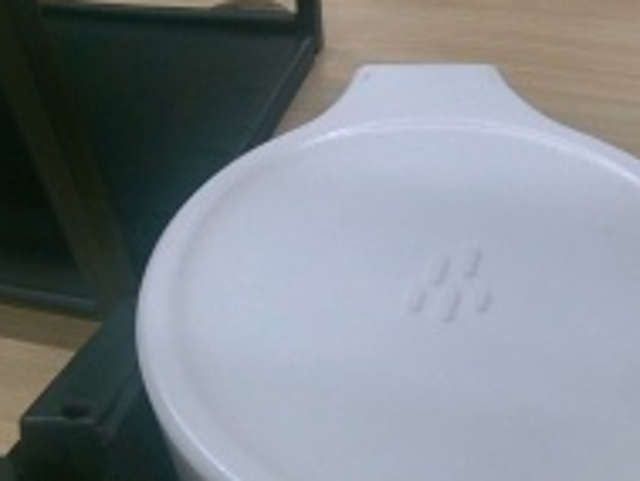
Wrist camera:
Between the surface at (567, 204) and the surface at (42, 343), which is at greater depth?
It's the surface at (42, 343).
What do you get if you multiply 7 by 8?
Fifty-six
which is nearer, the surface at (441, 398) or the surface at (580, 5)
The surface at (441, 398) is closer to the camera.
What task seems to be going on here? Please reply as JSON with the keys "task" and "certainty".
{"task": "possibly approaching or handling a round, pale object with a tab", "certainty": "low"}
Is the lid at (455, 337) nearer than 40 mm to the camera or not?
no
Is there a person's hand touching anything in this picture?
No, there's no hand in view.
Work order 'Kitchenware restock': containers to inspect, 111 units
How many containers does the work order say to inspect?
The work order says to inspect 111 units.
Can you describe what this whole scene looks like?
A round, pale white or grey object with a flat tab on its far edge fills much of the view, and a few small raised marks sit near the middle of its smooth top. Behind it and to the left are dark, frame-like parts, and a light wood-grain surface lies underneath. The picture is somewhat blurry.
